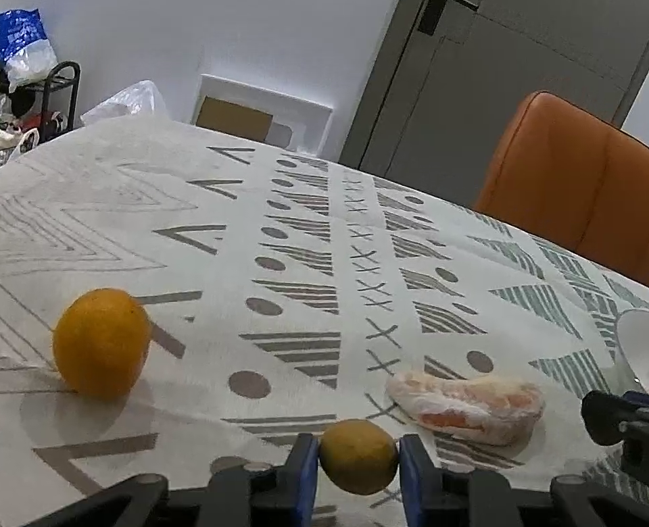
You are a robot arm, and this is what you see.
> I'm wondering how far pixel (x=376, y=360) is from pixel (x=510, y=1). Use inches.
62.8 in
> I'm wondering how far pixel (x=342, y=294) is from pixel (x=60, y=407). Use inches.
6.6 in
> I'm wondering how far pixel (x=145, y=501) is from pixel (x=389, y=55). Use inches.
64.9 in
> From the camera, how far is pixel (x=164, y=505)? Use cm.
8.5 cm
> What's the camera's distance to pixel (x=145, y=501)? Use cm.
8.1 cm
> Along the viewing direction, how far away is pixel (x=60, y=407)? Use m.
0.167 m
